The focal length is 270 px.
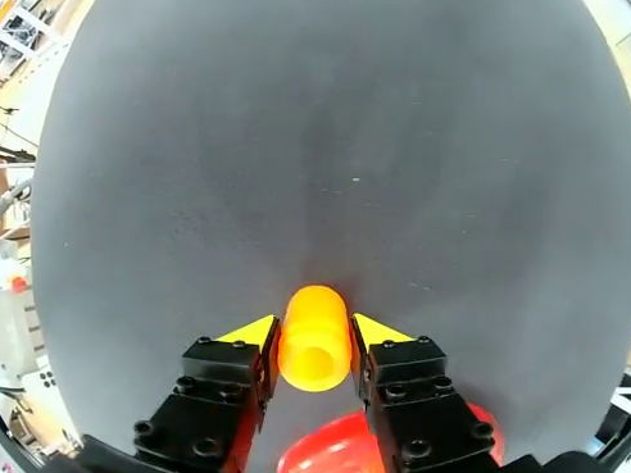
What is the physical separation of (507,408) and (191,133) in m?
0.277

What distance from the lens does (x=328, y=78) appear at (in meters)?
0.133

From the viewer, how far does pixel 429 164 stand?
12.9cm

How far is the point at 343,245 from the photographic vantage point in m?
0.134

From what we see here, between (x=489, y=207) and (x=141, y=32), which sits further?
(x=141, y=32)

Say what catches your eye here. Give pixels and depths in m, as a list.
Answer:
- orange cylinder (314, 351): 0.086 m

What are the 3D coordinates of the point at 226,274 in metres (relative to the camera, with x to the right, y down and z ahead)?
(-0.048, 0.021, 0.140)

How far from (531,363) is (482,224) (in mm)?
108

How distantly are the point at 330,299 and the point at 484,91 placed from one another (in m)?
0.149

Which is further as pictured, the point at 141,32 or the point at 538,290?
the point at 141,32

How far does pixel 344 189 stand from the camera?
133 mm

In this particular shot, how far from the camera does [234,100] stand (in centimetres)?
13.8

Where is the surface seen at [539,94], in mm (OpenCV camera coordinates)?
(152, -95, 118)

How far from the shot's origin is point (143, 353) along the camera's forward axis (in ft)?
0.482

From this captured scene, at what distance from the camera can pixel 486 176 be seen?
0.411ft

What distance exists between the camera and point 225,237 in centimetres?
13.9

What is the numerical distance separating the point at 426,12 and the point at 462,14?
2.9 centimetres
